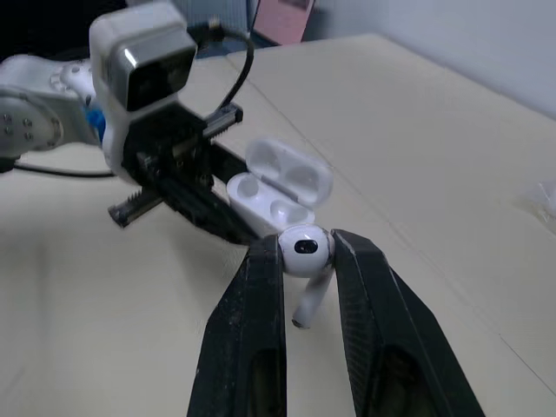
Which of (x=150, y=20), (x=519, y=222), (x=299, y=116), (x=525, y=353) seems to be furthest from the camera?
(x=299, y=116)

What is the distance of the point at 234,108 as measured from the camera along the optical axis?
0.23m

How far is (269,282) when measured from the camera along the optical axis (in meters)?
0.07

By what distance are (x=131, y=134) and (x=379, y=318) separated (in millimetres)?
183

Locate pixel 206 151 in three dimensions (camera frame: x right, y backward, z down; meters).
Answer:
(-0.047, -0.220, -0.037)

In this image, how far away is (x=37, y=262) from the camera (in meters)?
0.32

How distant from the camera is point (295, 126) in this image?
19.91 inches

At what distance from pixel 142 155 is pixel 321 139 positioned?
33.1 centimetres

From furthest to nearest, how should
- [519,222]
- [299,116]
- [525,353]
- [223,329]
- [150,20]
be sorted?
[299,116], [519,222], [525,353], [150,20], [223,329]

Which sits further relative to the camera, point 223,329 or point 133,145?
point 133,145

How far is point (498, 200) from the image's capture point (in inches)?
15.64

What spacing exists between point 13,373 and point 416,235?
37.1 centimetres

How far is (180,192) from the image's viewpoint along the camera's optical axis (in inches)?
7.30

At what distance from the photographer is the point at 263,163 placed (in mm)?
178

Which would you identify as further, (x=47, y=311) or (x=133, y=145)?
(x=47, y=311)

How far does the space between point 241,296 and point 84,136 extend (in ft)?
0.79

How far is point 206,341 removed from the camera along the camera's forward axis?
63 mm

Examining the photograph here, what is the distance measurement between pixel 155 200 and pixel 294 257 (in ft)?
0.48

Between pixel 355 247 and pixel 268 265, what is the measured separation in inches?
0.88

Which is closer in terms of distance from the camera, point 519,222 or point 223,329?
point 223,329

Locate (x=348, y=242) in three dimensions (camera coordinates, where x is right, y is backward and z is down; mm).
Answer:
(18, -87, 9)

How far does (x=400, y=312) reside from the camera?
65 mm

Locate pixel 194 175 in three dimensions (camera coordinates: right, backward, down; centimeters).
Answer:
(-5.5, -21.9, -2.1)
